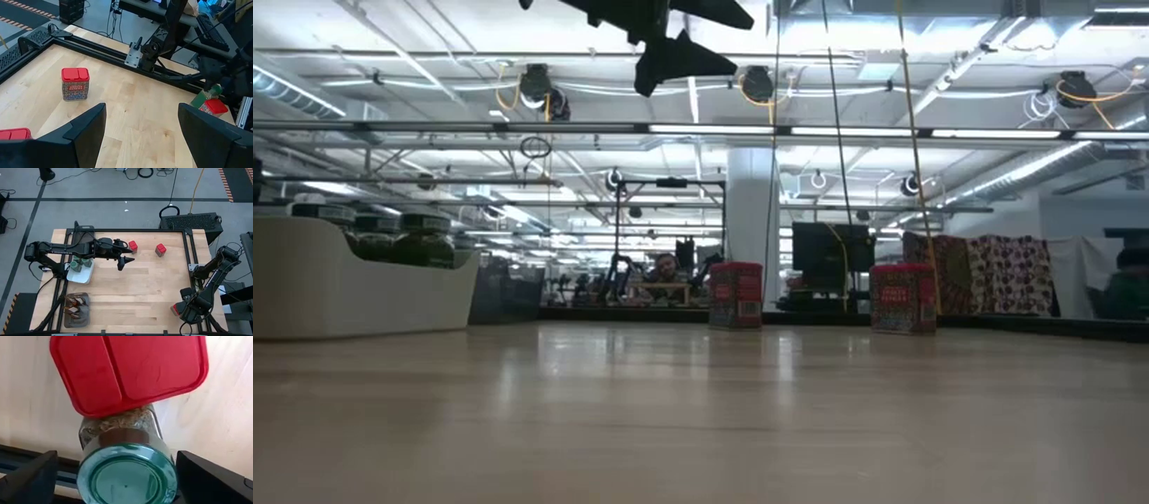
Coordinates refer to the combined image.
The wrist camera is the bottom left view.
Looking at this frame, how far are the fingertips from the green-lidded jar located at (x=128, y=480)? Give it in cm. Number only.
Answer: 2.2
